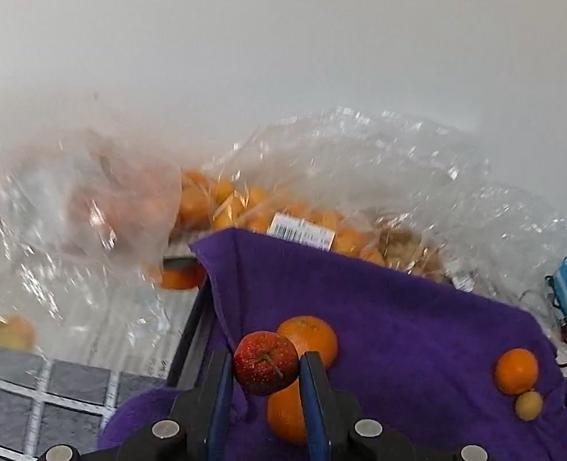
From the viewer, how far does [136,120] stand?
1.178 feet

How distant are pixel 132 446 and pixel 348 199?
321 mm

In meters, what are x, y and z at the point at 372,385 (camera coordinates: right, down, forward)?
(0.063, 0.105, 0.221)

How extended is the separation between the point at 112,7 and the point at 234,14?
133mm

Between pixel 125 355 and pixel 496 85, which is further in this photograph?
pixel 496 85

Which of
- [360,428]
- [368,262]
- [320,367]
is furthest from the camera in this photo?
[368,262]

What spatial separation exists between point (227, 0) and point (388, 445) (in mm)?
379

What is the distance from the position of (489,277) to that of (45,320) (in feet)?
1.31

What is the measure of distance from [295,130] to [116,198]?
168 mm

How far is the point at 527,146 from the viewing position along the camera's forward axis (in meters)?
0.39

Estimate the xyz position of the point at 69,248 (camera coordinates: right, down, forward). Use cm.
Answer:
(-14.6, 0.9, 20.9)

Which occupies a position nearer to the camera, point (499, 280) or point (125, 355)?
point (125, 355)

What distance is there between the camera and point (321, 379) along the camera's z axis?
9.5 centimetres

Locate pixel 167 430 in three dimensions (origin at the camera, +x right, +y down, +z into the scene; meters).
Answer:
(-0.027, 0.046, 0.069)

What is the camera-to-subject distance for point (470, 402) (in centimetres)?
22.3

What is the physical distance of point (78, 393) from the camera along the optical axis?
0.516ft

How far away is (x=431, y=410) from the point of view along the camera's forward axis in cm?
21.2

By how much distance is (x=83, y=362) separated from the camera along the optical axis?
176mm

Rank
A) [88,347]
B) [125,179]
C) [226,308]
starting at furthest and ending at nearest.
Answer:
[125,179] → [226,308] → [88,347]

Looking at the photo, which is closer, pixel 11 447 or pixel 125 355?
pixel 11 447

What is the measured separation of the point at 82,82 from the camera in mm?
328

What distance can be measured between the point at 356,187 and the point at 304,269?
0.12m

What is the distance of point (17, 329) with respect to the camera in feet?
0.56
